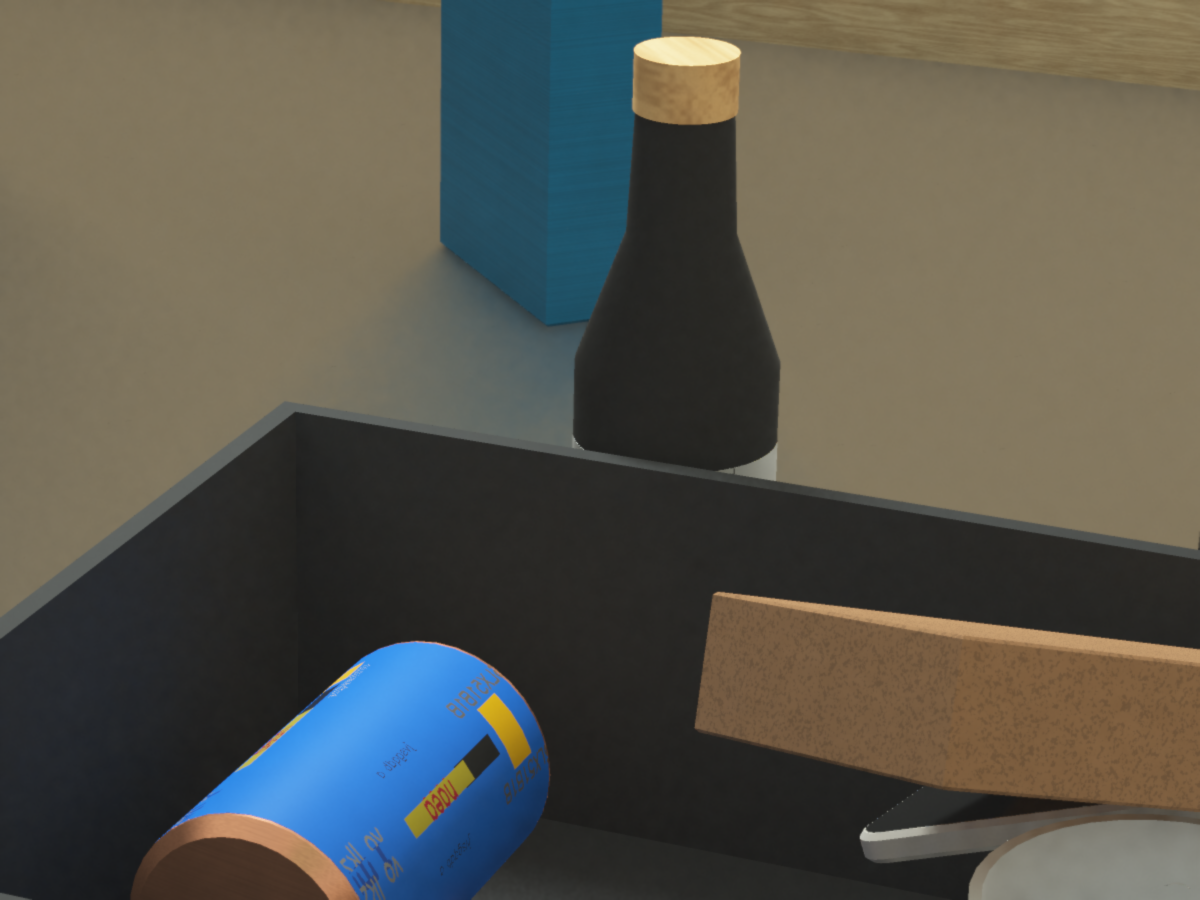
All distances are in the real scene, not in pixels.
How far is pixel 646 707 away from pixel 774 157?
9.950ft

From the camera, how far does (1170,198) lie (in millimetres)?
3950

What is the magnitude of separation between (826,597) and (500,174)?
2576 millimetres

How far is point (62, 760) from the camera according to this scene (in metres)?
0.959

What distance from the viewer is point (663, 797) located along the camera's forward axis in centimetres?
106.6

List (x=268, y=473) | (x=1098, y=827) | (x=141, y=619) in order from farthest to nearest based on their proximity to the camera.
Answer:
(x=268, y=473) > (x=141, y=619) > (x=1098, y=827)

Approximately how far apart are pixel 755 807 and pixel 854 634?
0.232 metres

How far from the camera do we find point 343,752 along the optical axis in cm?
90.9

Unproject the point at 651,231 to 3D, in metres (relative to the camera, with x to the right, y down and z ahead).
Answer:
(0.015, -0.062, 1.032)

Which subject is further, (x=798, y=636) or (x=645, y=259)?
(x=645, y=259)

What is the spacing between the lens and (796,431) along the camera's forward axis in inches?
129.43

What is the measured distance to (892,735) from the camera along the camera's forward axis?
0.816 metres

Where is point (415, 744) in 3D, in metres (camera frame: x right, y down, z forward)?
(-0.047, 0.075, 0.924)

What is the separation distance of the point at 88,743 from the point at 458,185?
2732 millimetres

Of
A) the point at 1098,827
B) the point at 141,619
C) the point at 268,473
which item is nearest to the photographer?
the point at 1098,827

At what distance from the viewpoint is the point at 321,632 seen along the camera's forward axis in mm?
1089

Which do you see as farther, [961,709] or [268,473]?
[268,473]

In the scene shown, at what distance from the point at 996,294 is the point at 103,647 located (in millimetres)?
2734

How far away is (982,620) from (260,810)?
0.762 feet

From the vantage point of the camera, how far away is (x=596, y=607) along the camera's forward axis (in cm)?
105.2

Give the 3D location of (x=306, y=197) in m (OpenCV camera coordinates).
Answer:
(-0.313, -0.269, 3.889)

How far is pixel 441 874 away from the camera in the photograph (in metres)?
0.909
